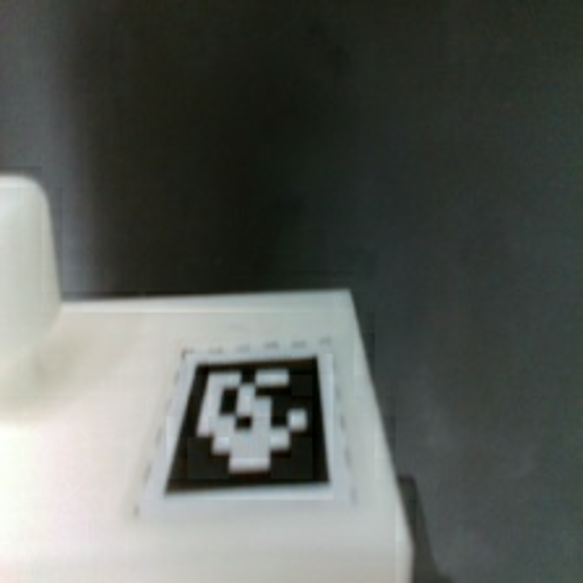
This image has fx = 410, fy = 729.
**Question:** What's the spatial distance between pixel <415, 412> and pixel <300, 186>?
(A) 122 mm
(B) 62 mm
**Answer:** B

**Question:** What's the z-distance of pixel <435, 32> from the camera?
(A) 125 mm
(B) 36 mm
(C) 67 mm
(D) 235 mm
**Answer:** A

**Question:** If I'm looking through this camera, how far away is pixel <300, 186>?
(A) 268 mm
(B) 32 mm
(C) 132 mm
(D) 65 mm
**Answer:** C

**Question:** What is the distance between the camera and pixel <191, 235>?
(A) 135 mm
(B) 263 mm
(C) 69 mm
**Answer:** A

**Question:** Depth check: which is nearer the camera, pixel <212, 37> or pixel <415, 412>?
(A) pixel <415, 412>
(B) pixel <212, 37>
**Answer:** B

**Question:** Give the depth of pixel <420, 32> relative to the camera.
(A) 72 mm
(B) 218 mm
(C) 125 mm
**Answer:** C

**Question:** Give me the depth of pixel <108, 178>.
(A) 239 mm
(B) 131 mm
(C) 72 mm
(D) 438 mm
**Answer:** B

